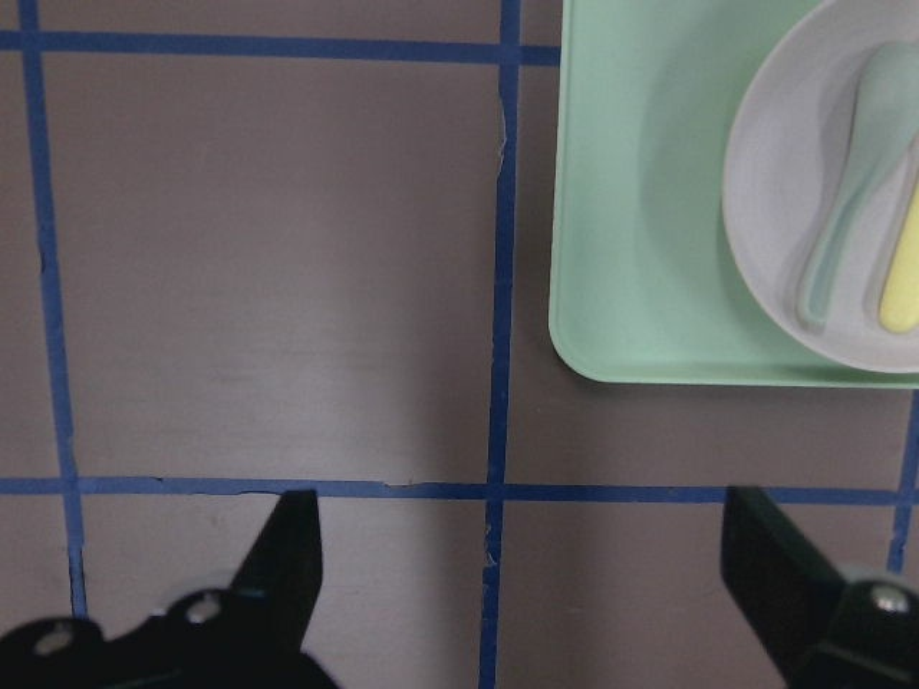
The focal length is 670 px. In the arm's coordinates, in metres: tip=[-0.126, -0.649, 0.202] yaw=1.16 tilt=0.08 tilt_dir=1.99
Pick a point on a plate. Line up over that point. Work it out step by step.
Plate: pixel (793, 125)
Spot straight below the gripper: (480, 357)
Gap right in the image ≈ 0.157 m
Gap up in the image ≈ 0.118 m
Image right, in the arm's axes = (cos(yaw), sin(yaw)) = (cos(1.16), sin(1.16)) = (0.399, 0.917)
Image up, in the arm's axes = (-sin(yaw), cos(yaw)) = (-0.917, 0.399)
Move = gap right · image right + gap up · image up = 0.157 · (0.399, 0.917) + 0.118 · (-0.917, 0.399) = (-0.046, 0.191) m
New position = tip + move = (-0.126, -0.649) + (-0.046, 0.191) = (-0.172, -0.458) m
Distance to move = √((-0.046)² + 0.191²) = 0.196 m
Lined up to begin with (within 0.02 m)? 0.196 ≥ 0.02, so no
